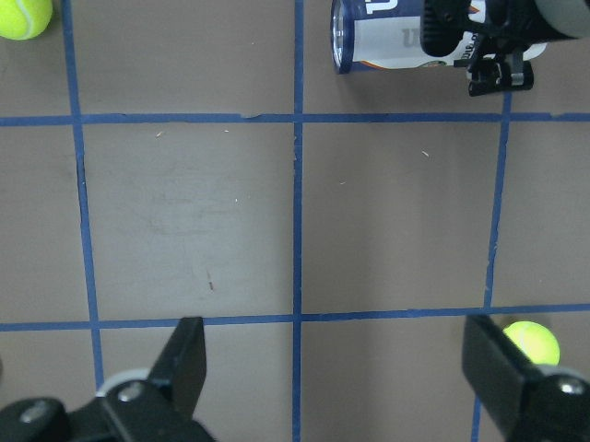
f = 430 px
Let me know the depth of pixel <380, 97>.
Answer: 48.2 cm from the camera.
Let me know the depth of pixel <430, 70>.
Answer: 48.1 cm from the camera.
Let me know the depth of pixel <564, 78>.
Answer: 49.4 cm from the camera.
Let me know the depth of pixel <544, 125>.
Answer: 50.3 cm from the camera.
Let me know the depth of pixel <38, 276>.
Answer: 49.2 cm from the camera.
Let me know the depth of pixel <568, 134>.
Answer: 50.8 cm from the camera.
